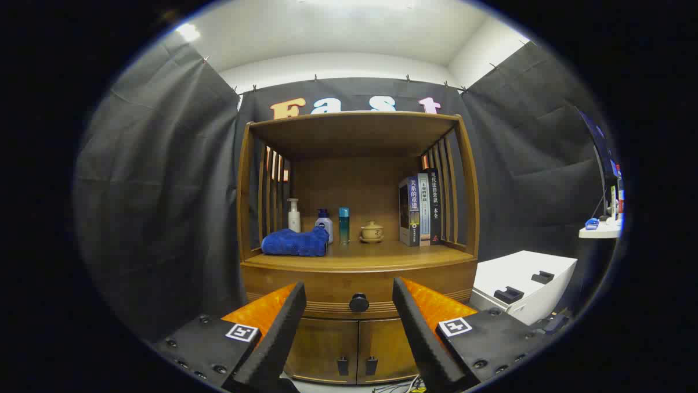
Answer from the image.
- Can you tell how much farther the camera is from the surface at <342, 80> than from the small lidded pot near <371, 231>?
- Approximately 26.0 inches.
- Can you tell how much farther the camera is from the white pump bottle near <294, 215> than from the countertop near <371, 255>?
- Approximately 8.3 inches.
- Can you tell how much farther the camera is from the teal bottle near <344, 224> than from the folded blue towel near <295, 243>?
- Approximately 9.2 inches.
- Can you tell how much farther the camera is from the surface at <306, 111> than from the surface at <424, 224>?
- Approximately 28.5 inches.
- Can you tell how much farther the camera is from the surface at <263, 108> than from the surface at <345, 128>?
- Approximately 30.8 inches.
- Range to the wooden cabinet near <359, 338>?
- About 13.6 inches.
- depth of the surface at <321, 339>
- About 13.8 inches.
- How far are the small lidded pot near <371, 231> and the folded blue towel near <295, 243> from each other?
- It's about 12.3 inches.
